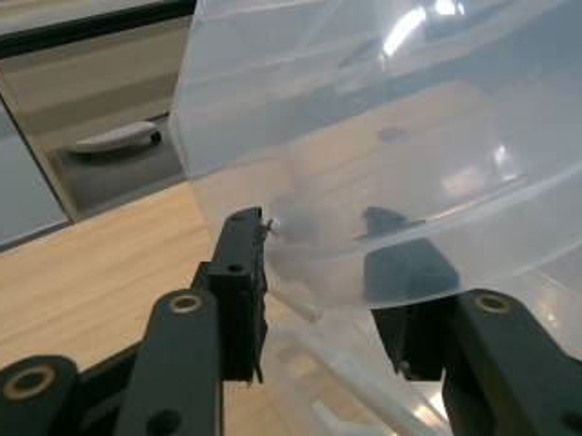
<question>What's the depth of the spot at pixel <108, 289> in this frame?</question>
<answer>36.2 centimetres</answer>
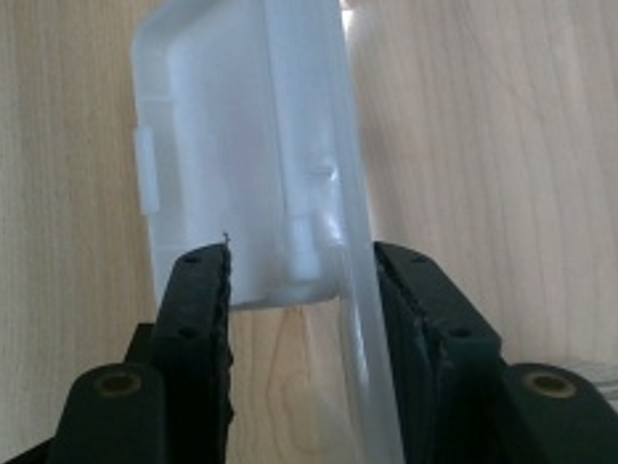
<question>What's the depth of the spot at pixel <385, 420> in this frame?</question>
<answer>7.9 centimetres</answer>
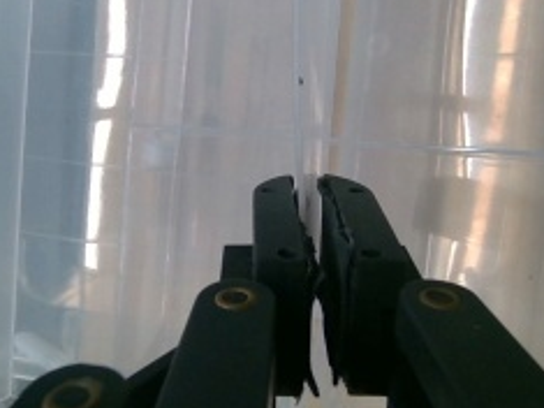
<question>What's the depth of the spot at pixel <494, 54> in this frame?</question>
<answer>26.4 centimetres</answer>
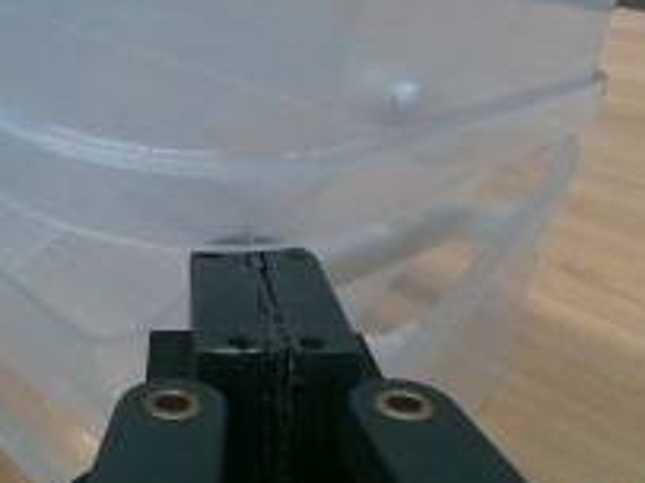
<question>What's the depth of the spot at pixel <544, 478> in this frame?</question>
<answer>25.3 centimetres</answer>
